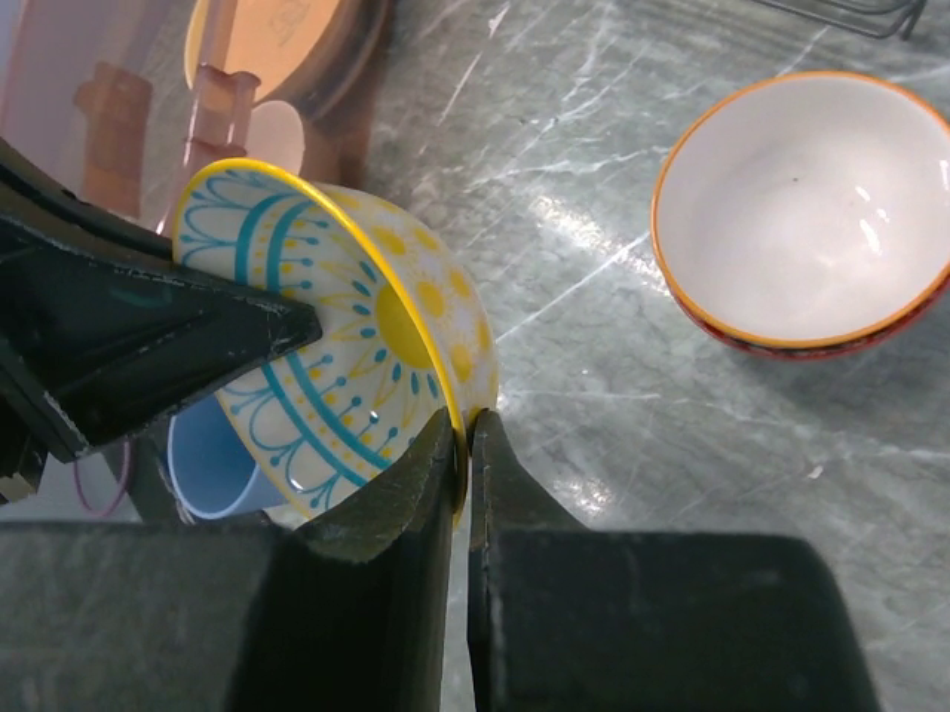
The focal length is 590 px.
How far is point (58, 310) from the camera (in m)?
0.163
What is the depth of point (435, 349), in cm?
12.1
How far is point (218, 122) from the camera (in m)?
0.322
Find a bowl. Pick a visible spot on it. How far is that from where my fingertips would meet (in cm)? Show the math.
Where the fingertips would meet: pixel (465, 425), depth ≈ 14.9 cm
Bowl: pixel (799, 215), depth ≈ 26.8 cm
Ahead = object depth − fingertip depth = 26.8 − 14.9 = 11.9 cm
Right of the fingertips ≈ 15.0 cm
Down from the fingertips ≈ -8.2 cm
Total distance = √(ahead² + right² + down²) = √(11.9² + 15.0² + (-8.2)²) = 20.8 cm
